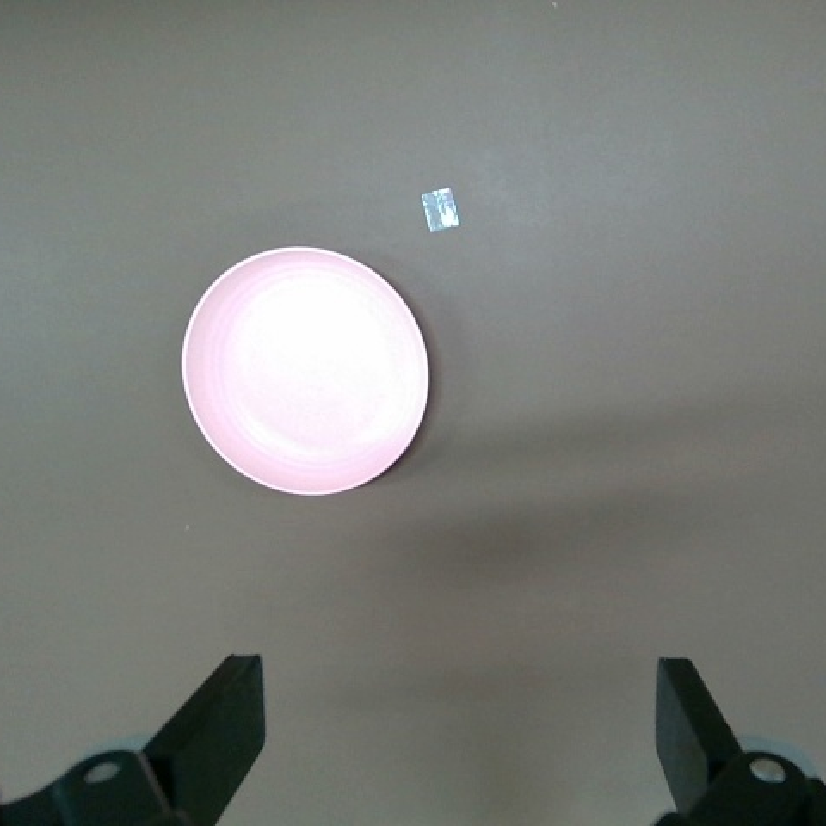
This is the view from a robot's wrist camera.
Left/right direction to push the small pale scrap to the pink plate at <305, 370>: left.
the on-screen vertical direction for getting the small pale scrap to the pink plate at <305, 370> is down
